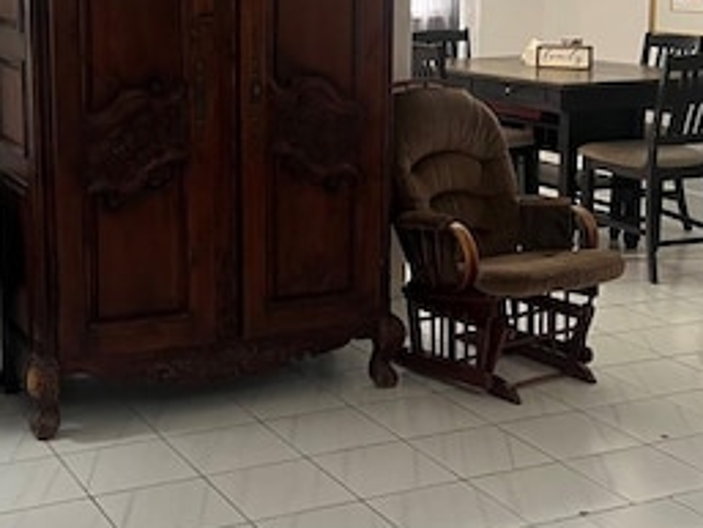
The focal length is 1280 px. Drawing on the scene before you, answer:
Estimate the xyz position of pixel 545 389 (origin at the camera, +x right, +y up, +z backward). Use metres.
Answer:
(0.64, -0.41, -4.36)

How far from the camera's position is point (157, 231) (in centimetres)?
383

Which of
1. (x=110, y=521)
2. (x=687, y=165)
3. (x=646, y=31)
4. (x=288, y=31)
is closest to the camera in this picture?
(x=110, y=521)

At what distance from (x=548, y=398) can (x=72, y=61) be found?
1.89 metres

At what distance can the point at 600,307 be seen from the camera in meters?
5.42

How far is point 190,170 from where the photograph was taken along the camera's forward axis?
3.82m

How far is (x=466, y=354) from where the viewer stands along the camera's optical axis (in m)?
4.65

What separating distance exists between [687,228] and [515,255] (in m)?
2.18

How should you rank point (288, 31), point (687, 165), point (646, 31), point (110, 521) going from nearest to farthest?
point (110, 521), point (288, 31), point (687, 165), point (646, 31)

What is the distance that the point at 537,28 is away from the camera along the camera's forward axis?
8216mm

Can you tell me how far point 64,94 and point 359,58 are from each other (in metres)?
0.97

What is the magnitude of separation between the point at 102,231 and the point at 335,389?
1024mm

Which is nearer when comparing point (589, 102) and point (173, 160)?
point (173, 160)

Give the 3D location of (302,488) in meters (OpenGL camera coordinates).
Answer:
(-0.14, -0.60, -3.52)

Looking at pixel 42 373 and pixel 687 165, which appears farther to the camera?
pixel 687 165

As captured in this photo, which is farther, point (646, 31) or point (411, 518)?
point (646, 31)

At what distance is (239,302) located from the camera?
3.98m

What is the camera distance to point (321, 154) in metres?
4.03

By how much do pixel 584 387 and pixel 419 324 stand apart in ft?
2.45

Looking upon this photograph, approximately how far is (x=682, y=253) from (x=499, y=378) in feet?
7.71

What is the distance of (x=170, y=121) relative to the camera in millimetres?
3763

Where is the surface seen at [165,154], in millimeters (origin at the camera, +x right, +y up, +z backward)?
(-556, 327, -3781)

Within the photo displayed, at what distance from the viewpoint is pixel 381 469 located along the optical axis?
3662 millimetres
